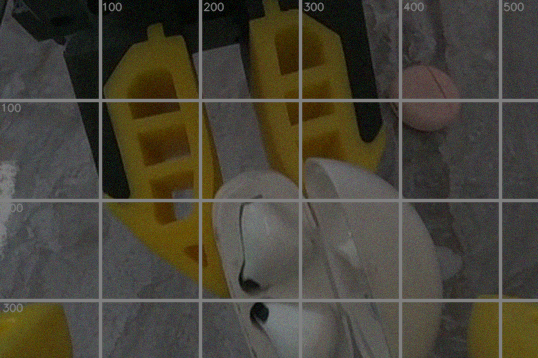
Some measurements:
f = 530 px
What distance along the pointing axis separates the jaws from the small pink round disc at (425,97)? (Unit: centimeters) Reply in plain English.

Still 26.3 cm.

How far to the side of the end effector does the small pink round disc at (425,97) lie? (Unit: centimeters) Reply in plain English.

11.0 cm to the right, more or less.

